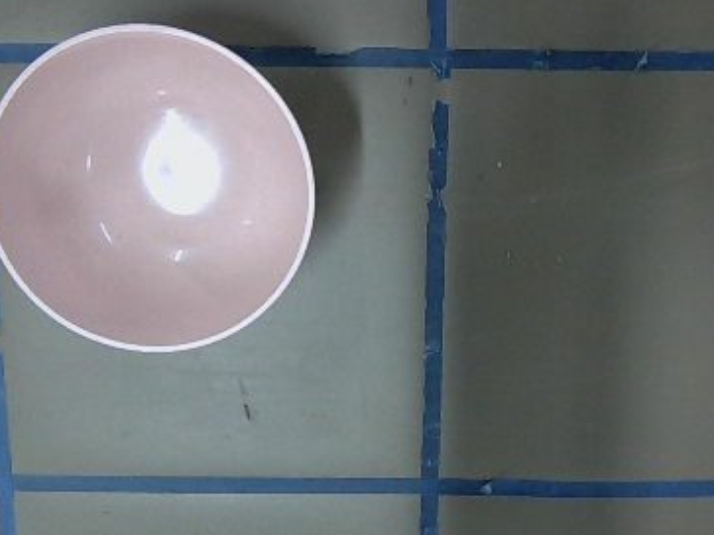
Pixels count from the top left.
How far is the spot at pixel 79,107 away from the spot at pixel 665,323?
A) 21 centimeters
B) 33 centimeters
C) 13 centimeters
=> B)
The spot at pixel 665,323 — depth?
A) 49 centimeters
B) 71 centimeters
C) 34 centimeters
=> A)
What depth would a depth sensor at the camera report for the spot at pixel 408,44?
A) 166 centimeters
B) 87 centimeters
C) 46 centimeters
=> C)
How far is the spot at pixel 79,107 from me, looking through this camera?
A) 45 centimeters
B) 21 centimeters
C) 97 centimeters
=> A)
